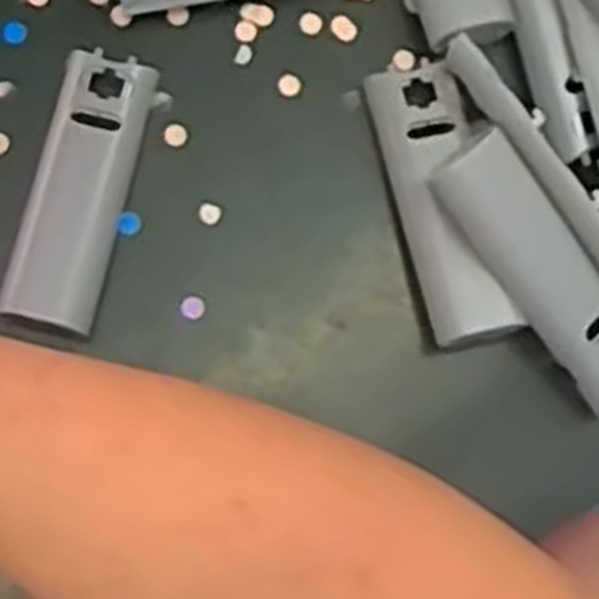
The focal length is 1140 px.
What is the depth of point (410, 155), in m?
0.397
